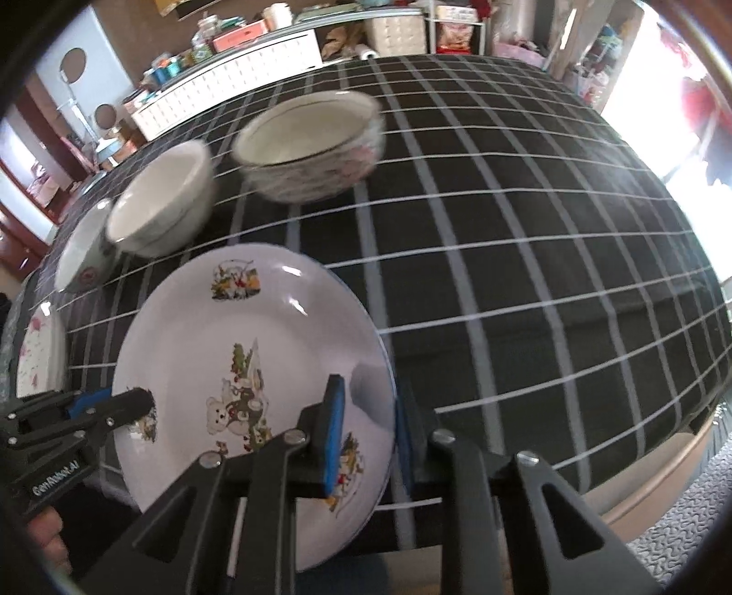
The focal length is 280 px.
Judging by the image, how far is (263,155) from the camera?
18.2cm

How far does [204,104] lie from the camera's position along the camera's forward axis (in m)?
0.35

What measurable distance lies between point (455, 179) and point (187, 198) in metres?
0.20

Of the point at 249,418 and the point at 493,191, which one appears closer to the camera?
the point at 249,418

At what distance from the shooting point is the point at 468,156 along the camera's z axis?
0.658ft

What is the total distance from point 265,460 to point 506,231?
0.18m

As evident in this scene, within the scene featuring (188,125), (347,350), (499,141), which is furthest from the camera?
(188,125)

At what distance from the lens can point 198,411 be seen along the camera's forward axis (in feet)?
0.46

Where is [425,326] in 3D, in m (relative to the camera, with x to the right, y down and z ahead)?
(0.032, 0.009, 0.151)

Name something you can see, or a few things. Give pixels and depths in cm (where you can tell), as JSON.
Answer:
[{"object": "plate", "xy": [238, 343], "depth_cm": 15.3}, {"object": "small bowl", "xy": [82, 261]}]

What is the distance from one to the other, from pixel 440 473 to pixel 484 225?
0.515 ft

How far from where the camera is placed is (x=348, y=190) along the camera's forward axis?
7.79 inches

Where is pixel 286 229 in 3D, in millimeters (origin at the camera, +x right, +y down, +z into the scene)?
(-58, -59, 191)

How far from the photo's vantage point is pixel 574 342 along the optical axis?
133 millimetres

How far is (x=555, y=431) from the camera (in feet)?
0.38

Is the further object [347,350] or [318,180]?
[318,180]

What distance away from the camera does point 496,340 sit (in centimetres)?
14.2

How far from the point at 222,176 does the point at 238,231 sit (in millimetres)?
96
